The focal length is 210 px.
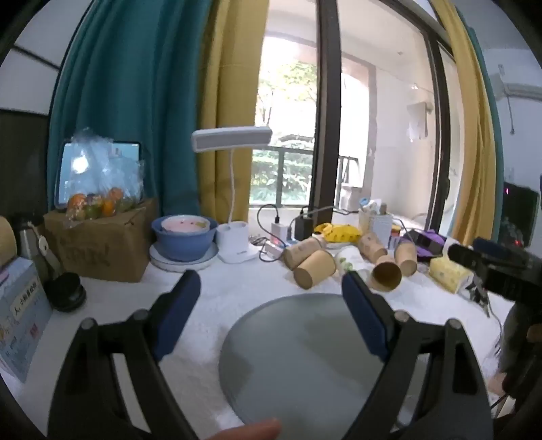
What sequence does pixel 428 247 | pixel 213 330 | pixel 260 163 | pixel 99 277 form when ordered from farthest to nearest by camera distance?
pixel 260 163, pixel 428 247, pixel 99 277, pixel 213 330

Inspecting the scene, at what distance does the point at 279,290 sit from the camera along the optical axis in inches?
15.93

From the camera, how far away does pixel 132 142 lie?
44.3cm

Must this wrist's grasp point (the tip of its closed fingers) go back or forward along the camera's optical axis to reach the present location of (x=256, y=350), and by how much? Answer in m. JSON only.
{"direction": "forward", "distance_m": 0.116}

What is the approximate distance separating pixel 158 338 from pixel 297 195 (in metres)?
2.317

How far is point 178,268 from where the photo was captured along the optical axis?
1.344 ft

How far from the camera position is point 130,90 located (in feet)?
1.243

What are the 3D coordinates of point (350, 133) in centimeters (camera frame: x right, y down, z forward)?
(93.7, -99.5, 214.0)

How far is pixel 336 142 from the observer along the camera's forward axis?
67.0 centimetres

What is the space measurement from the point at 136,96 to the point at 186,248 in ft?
1.398

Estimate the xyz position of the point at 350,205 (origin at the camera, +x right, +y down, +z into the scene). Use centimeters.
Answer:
(93.9, -15.9, 227.9)

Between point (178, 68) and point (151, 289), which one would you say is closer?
point (151, 289)

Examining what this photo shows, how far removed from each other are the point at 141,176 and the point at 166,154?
3.38 inches

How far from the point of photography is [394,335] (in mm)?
64

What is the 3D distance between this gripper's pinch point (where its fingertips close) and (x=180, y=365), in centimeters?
20.4

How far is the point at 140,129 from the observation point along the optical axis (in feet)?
1.459

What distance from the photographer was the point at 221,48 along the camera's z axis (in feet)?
1.211

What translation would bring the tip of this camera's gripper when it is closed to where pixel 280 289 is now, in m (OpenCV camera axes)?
(0.024, 0.108, 0.277)

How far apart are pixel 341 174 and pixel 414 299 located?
7.128 feet

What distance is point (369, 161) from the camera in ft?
6.914

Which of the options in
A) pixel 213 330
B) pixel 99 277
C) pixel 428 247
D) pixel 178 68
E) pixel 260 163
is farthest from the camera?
pixel 260 163

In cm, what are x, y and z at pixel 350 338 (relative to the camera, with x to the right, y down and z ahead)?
(12.6, 18.6, 26.8)

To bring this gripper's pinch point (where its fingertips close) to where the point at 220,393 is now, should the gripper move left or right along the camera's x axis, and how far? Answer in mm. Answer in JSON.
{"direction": "left", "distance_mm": 57}

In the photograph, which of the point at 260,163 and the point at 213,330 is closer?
the point at 213,330

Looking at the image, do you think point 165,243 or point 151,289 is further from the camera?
point 165,243

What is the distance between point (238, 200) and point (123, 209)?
0.964 ft

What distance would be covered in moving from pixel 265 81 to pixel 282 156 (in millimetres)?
829
